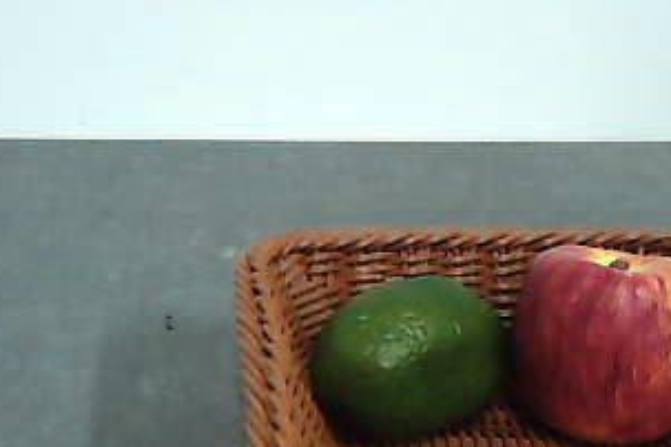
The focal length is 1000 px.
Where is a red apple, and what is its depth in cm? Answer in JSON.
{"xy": [614, 333], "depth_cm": 34.4}
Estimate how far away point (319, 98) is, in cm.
72.7
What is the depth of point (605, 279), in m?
0.352
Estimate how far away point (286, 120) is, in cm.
73.1
